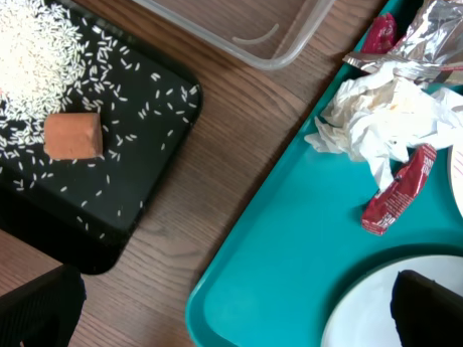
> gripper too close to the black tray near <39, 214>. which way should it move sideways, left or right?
right
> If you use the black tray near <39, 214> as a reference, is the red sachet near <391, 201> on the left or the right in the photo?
right
